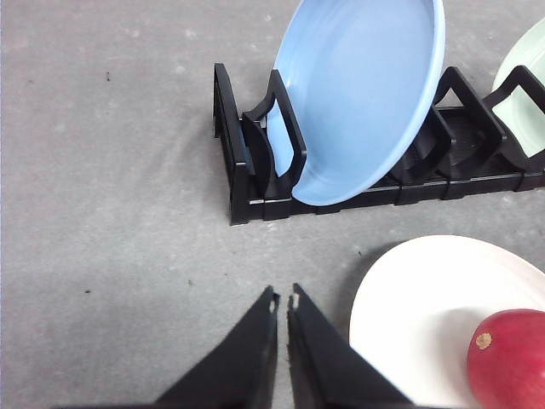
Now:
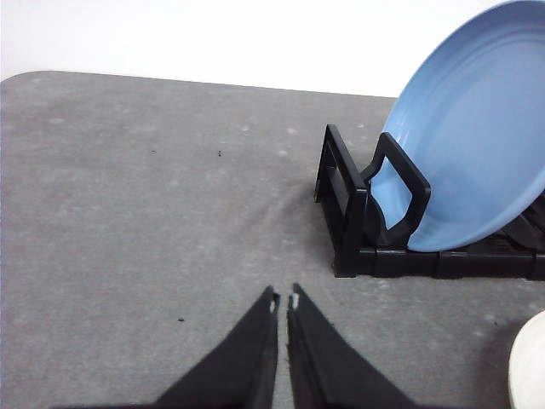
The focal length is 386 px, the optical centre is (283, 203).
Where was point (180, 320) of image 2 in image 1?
[87, 292]
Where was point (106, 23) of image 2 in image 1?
out of view
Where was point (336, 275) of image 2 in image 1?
[230, 224]
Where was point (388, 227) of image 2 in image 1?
[277, 171]
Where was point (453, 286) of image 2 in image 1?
[331, 220]
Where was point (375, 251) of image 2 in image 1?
[264, 202]
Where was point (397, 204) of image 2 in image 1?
[288, 144]
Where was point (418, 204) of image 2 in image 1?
[297, 164]
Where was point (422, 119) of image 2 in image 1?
[314, 48]
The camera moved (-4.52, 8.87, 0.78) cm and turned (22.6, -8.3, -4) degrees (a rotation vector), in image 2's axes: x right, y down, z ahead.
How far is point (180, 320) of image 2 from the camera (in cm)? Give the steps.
In image 1: (87, 292)
Lens distortion: small
With the camera's turn undone = (87, 292) rotated by (-22.6, 8.3, 4) degrees = (114, 451)
Parallax in y = 451 − 320 = 131 px
Pixels from centre = 451 − 203 = 248 px
Depth = (focal length × move down − pixels from centre × move ahead) / parallax = (386 × 8.87 − 248 × 0.78) / 131 = (3423.82 − 193.44) / 131 = 3230.38 / 131 = 24.7 cm
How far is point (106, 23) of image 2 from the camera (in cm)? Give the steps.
In image 1: out of view, so can't triangulate
Depth ≈ 63.2 cm
